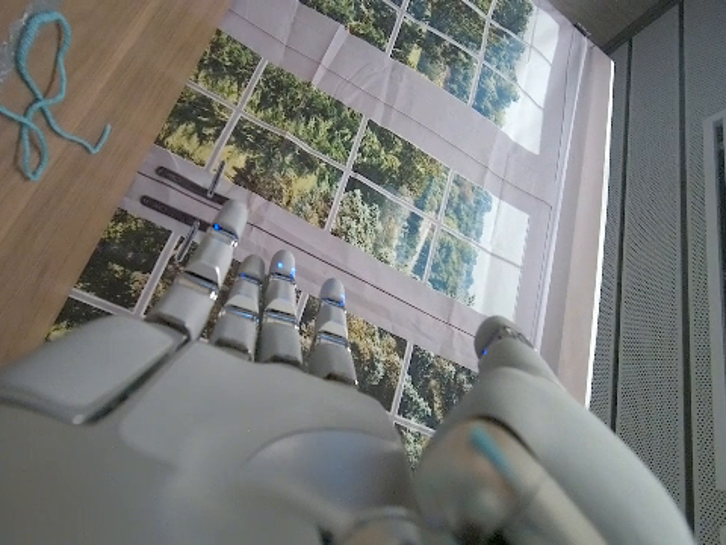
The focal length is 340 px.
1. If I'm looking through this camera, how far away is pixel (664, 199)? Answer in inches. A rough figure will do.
Somewhere near 54 in.
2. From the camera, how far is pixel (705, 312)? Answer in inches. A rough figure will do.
Approximately 46 in.
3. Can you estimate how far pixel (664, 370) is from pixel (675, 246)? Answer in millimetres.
My estimate is 407 mm.
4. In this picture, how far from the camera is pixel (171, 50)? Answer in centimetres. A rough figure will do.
I'd say 41 cm.
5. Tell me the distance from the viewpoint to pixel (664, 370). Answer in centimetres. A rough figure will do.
I'd say 119 cm.
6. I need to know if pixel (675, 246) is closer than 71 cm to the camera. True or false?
false
